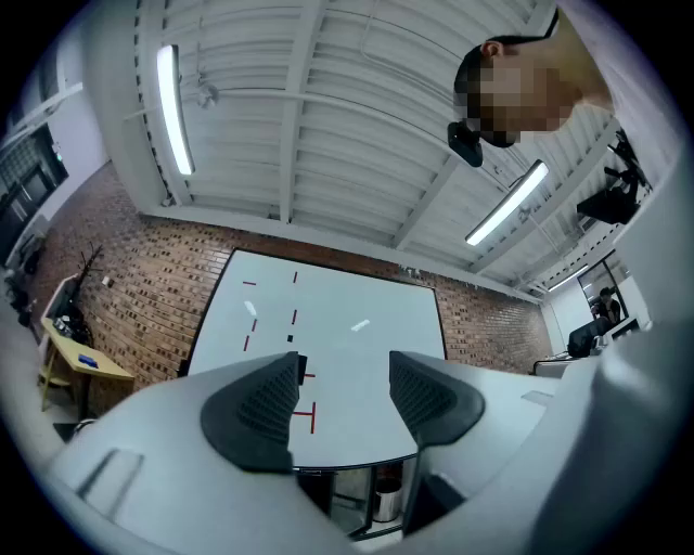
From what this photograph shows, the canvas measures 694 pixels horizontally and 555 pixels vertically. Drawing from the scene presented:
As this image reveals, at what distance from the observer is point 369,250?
2.036 metres

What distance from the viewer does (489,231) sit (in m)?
1.496

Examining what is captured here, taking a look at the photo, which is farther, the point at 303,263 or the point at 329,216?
the point at 329,216

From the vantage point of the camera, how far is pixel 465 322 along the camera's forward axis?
1.871 meters

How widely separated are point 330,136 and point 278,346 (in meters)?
1.697

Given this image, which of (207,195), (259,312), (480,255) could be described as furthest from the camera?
(480,255)

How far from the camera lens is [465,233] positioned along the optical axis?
206.9 cm

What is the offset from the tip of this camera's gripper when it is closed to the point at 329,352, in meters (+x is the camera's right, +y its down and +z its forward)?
(-0.083, 0.263, 0.522)

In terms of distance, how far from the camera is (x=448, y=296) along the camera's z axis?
6.652ft

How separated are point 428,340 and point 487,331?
204.6 cm

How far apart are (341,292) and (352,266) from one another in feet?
3.473

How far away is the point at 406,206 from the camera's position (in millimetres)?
1837

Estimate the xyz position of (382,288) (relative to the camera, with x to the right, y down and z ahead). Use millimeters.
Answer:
(189, 71, 871)

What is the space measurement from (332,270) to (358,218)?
1.397 m

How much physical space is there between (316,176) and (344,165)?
32.0cm

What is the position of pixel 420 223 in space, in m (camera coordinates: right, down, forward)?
(0.876, -0.627, 1.827)

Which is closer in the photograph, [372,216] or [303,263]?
[303,263]

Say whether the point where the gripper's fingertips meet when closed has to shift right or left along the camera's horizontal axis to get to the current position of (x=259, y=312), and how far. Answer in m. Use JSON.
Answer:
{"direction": "left", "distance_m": 0.377}

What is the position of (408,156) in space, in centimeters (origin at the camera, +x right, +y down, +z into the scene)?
(59.6, -117.0, 134.2)

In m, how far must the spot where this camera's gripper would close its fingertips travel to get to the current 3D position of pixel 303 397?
0.594

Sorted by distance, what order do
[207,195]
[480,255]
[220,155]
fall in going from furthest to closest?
[480,255]
[207,195]
[220,155]

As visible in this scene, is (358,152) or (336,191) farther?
(336,191)

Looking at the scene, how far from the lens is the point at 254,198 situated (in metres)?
1.793

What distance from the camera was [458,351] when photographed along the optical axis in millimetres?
1601

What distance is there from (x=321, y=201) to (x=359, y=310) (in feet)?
5.062

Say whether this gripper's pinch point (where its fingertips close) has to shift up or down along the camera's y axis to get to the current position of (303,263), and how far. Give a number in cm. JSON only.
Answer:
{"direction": "up", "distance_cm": 11.4}

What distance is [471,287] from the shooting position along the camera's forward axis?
2.302 metres
